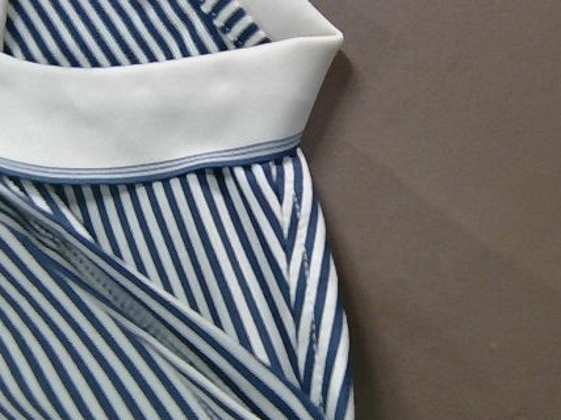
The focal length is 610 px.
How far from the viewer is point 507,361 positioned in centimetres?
20.8

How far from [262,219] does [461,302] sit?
2.93 inches

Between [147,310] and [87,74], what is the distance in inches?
3.38

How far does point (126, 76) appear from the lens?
21.2 centimetres

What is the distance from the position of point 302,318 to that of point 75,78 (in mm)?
116

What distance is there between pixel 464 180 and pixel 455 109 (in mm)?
25

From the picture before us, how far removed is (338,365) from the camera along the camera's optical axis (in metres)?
0.200

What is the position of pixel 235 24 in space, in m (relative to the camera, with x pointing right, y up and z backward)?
(-0.016, 0.067, -0.214)

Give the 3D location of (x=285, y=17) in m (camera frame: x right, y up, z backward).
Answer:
(0.002, 0.068, -0.210)

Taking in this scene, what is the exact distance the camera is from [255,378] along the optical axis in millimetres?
204

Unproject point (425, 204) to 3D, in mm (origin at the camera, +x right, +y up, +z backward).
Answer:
(50, 2, -212)

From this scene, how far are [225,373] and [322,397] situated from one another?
33 millimetres

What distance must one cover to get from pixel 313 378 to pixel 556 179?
107 millimetres

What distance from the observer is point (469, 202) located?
21.1 centimetres

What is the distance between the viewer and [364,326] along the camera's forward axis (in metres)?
0.213

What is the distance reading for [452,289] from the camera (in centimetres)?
21.1

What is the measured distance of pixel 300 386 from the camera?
206 millimetres

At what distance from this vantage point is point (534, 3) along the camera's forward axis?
0.692 feet
